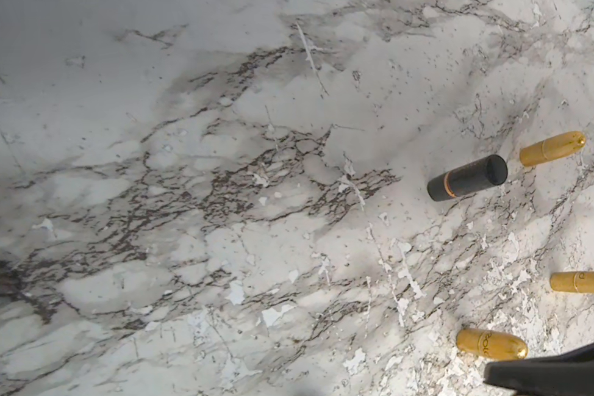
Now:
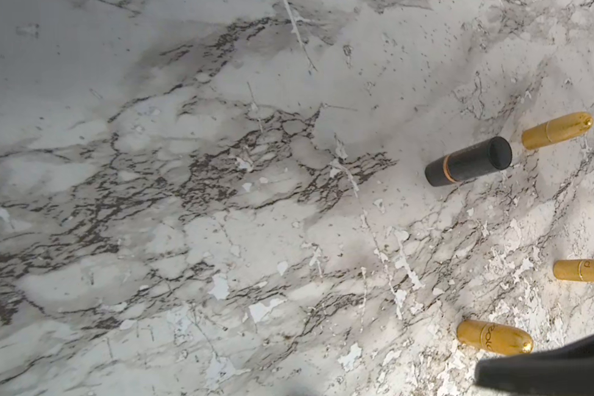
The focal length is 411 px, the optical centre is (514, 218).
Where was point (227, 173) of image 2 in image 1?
[245, 188]
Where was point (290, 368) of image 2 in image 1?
[298, 371]
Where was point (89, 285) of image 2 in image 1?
[120, 289]
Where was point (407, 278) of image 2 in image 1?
[409, 287]
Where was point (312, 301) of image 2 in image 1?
[320, 307]
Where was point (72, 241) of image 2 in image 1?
[106, 249]
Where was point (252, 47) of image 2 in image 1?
[270, 74]
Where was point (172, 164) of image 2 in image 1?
[196, 180]
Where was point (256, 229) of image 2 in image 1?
[270, 239]
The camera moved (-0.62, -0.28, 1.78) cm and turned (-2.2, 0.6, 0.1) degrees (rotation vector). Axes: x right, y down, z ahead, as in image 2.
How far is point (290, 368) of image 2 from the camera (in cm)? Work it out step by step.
In image 1: (298, 371)
Lens distortion: small, but non-square pixels can throw off triangulation
Estimated depth: about 24.1 cm
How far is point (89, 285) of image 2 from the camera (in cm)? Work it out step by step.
In image 1: (120, 289)
Lens distortion: small
Without the rotation = (120, 289) rotated by (2.2, -0.6, -0.1) degrees = (114, 274)
Shift in x = 114 - 89 = 25 px
Pixels from centre = 114 - 514 = -400 px
Depth = (focal length * move right - pixels from centre * move ahead) / shift = (411 * (-0.62) - (-400) * 1.78) / 25 = (-254.82 - (-712)) / 25 = 457.18 / 25 = 18.3 cm
